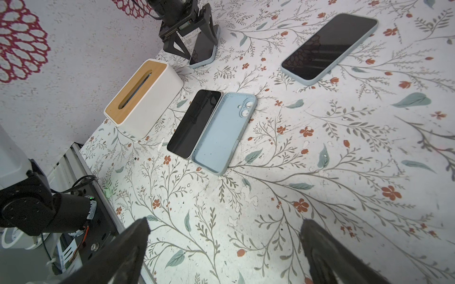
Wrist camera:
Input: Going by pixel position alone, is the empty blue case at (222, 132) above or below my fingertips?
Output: In the image, the empty blue case at (222, 132) is above the fingertips.
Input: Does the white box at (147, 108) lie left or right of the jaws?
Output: With respect to the fingers, the white box at (147, 108) is located on the left.
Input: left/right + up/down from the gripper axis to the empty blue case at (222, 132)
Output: Aligning the claw with the empty blue case at (222, 132) in the gripper's own frame takes 0.9 centimetres to the left and 3.3 centimetres down.
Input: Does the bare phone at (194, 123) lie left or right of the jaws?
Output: With respect to the fingers, the bare phone at (194, 123) is located on the left.
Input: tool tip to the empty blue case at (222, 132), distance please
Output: Right now, the empty blue case at (222, 132) is 20.7 centimetres from the gripper tips.
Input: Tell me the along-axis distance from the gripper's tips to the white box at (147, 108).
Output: The approach depth from the fingertips to the white box at (147, 108) is about 29.5 centimetres.
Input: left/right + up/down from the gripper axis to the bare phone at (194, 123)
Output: In gripper coordinates, pointing the fingers straight at the bare phone at (194, 123) calls for a shift of 6.7 centimetres to the left and 3.0 centimetres down.
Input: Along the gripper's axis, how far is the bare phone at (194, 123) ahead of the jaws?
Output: The along-axis distance from the fingertips to the bare phone at (194, 123) works out to 24.2 centimetres.
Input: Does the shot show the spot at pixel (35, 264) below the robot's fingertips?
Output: Yes.
